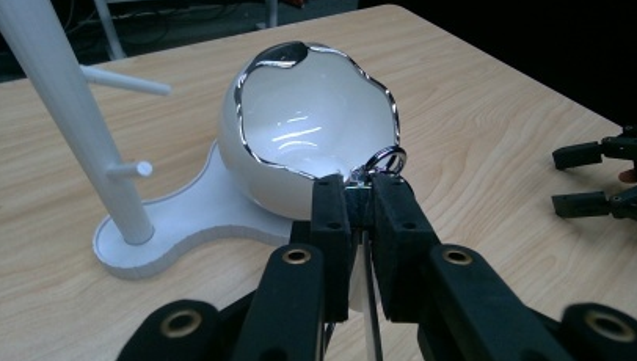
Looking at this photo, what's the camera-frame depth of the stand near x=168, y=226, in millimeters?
288 mm
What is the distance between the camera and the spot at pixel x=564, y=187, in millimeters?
408 mm
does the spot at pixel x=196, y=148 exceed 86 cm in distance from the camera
no
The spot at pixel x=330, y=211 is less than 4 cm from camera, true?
no
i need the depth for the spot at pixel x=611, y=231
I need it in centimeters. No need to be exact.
37 cm
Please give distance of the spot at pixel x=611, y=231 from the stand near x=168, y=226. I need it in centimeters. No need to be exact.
45 cm
